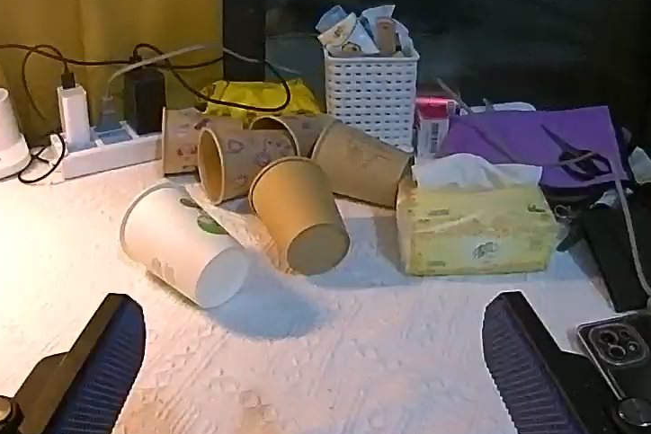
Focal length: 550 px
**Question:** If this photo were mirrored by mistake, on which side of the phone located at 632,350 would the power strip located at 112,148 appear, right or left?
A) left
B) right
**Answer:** B

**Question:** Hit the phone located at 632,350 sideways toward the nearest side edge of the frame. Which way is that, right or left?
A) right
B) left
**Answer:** A

